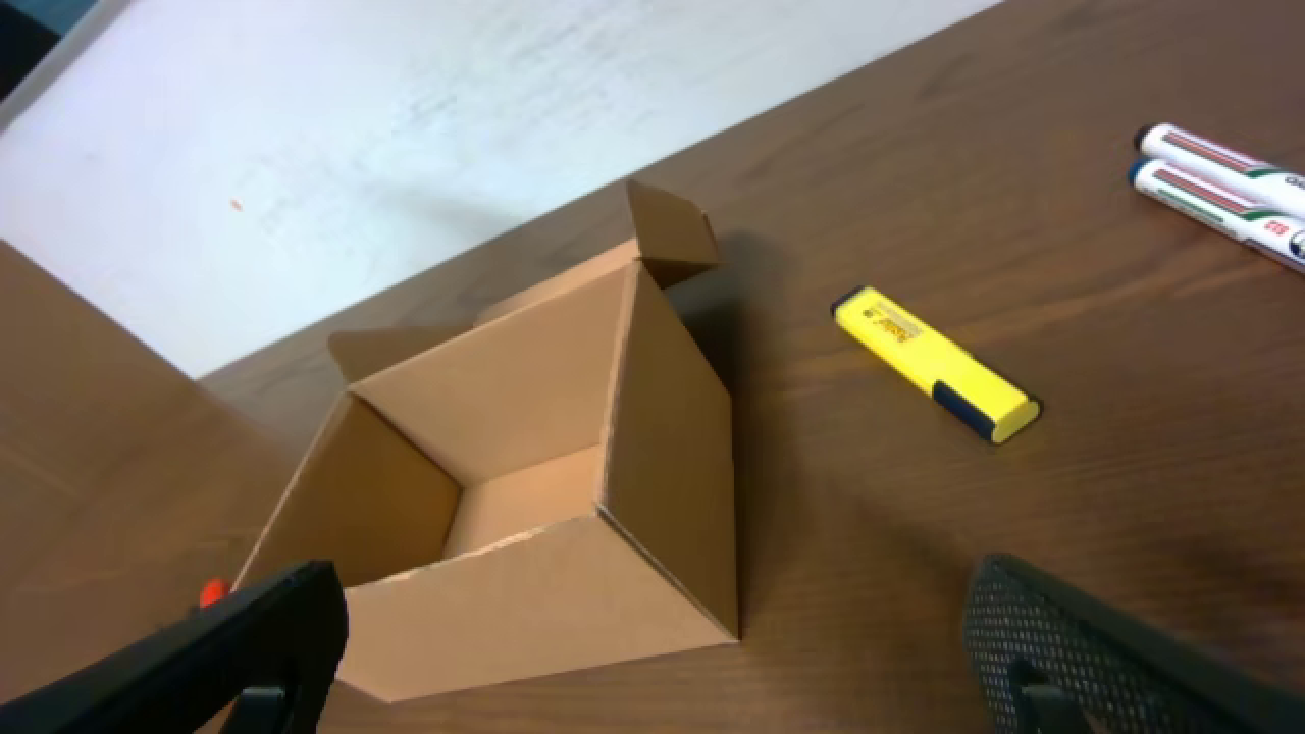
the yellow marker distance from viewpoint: 9.9 inches
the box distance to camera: 15.5 inches
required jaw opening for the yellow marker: 1.0 inches
